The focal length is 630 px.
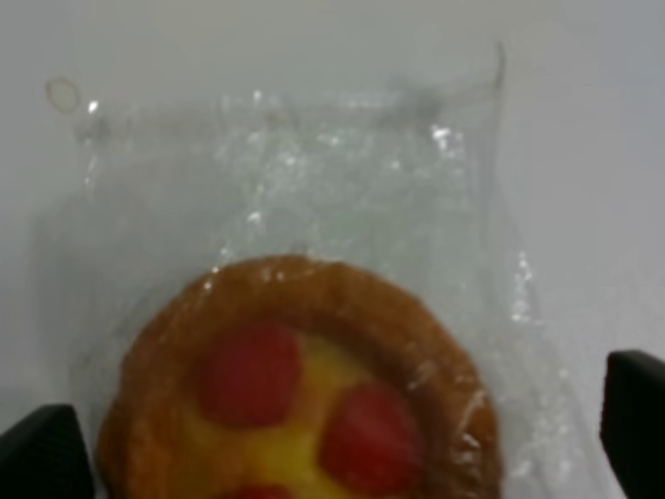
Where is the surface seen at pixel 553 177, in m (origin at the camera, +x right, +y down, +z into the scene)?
(0.052, -0.016, 0.150)

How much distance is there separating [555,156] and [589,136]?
0.011m

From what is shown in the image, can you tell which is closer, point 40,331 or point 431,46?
point 40,331

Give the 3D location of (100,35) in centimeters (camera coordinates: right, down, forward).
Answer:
(-5.3, -4.7, 14.5)

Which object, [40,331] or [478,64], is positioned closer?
[40,331]

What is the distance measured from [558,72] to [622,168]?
0.096 ft

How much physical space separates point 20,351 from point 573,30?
14.9 centimetres

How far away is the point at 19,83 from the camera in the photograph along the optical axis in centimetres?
13.9

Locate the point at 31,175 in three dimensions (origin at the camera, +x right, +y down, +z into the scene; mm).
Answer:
(-63, -15, 134)

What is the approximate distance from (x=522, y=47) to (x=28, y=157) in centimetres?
12.0

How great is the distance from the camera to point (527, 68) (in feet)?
0.524

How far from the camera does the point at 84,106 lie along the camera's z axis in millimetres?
142

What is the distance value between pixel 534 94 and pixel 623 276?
4.9cm

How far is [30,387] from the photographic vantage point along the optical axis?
4.79 inches

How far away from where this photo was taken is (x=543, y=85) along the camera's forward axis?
159mm

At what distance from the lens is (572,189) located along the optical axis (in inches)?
5.88

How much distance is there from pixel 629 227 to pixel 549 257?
0.021 metres

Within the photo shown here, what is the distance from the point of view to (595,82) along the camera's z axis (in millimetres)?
161

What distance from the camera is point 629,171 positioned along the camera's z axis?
0.153 metres

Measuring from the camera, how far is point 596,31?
0.540 ft
